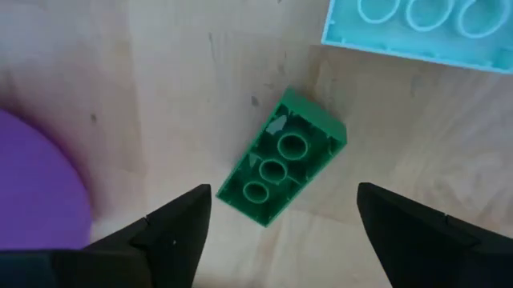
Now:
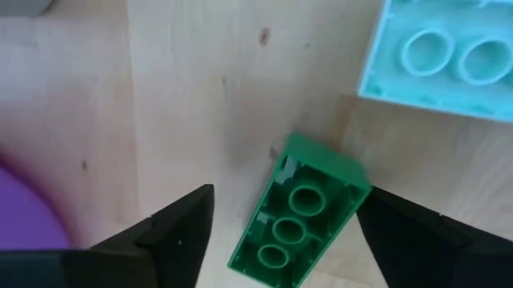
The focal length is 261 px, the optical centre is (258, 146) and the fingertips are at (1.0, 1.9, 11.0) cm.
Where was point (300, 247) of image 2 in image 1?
[280, 186]
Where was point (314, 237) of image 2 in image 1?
[293, 179]
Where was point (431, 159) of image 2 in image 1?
[392, 104]
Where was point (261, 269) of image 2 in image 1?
[244, 202]
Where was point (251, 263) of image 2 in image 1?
[236, 196]
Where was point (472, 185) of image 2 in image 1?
[427, 128]
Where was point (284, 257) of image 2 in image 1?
[266, 193]
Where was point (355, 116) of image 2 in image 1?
[325, 66]
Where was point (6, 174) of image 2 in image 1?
[21, 123]
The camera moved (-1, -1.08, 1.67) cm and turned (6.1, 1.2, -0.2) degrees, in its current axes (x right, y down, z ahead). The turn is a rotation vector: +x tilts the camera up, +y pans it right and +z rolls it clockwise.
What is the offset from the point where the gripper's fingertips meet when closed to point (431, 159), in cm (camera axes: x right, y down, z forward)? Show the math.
Match in image 1: (392, 104)
Lens distortion: small
With the camera's turn undone = (392, 104) rotated by (-6.1, -1.2, 0.2) degrees = (384, 133)
Disparity in x = 384 − 431 = -47 px
Pixels from centre = 384 − 258 = 126 px
Depth = (focal length × move right − pixels from centre × move ahead) / disparity = (261 × (-1) − 126 × 1.67) / (-47) = (-261 − 210.42) / (-47) = -471.42 / (-47) = 10.0 cm
Right of the camera = (x − centre x) × depth / focal length = (431 − 258) × 10.0 / 261 = 6.6 cm
Down from the camera = (y − centre y) × depth / focal length = (159 − 146) × 10.0 / 261 = 0.5 cm
Offset = (right, down, depth) − fingertips = (6.6, 0.5, 10.0) − (1.0, 1.9, 11.0) = (5.6, -1.4, -1.0) cm
Between the fingers? no
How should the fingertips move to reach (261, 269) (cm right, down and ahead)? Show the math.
Match in image 1: (244, 202)
Lens distortion: small
With the camera's turn undone = (244, 202) rotated by (-6.1, -1.2, 0.2) degrees = (238, 232)
Disparity in y = 232 − 269 = -37 px
Pixels from centre = 232 − 146 = 86 px
Depth = (focal length × move down − pixels from centre × move ahead) / disparity = (261 × (-1.08) − 86 × 1.67) / (-37) = (-281.88 − 143.62) / (-37) = -425.5 / (-37) = 11.5 cm
Right of the camera = (x − centre x) × depth / focal length = (261 − 258) × 11.5 / 261 = 0.1 cm
Down from the camera = (y − centre y) × depth / focal length = (269 − 146) × 11.5 / 261 = 5.4 cm
Offset = (right, down, depth) − fingertips = (0.1, 5.4, 11.5) − (1.0, 1.9, 11.0) = (-0.9, 3.5, 0.5) cm
Between the fingers? no
